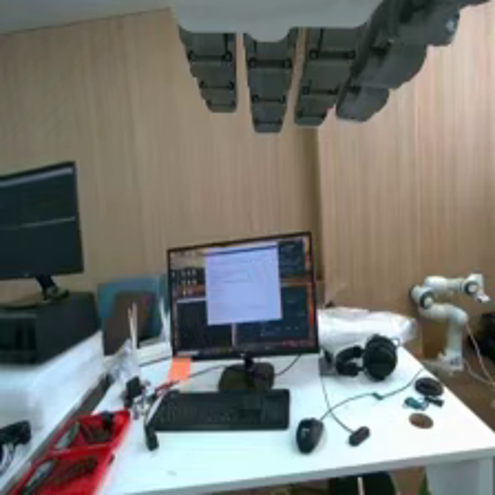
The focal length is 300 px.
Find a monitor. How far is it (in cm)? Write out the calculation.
Pixel: (248, 299)
Opposite edges: (171, 310), (314, 296)
Apparent size = sqrt((314 - 171)**2 + (310 - 296)**2) = 144 px
Real size ~ 52.7 cm
Distance = focal length * real size / apparent size = 300 * 52.7 / 144 = 109.8 cm
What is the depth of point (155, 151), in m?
2.716
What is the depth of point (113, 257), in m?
2.762
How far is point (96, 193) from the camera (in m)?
2.742
